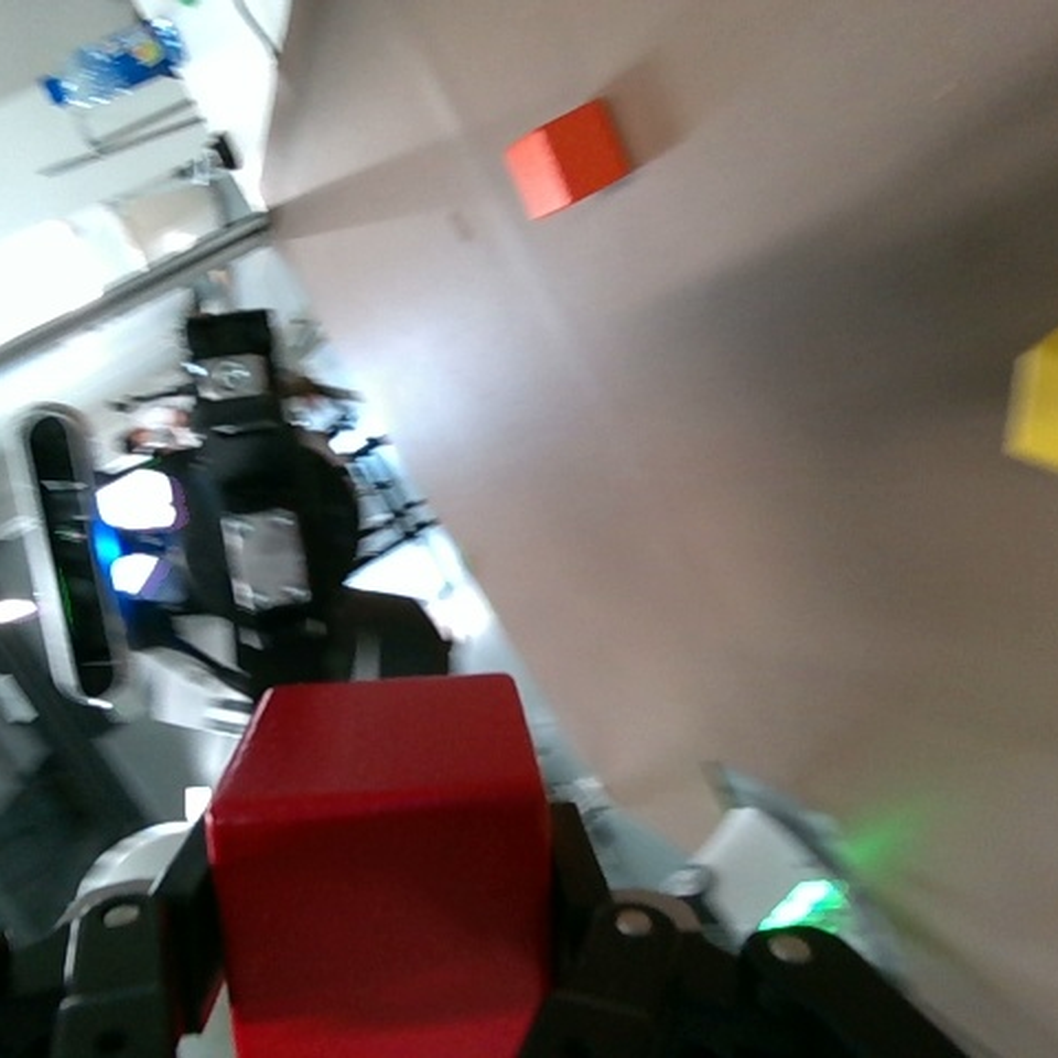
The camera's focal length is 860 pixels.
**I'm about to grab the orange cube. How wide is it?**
0.050 m.

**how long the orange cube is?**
0.075 m.

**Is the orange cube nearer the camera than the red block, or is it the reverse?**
The red block.

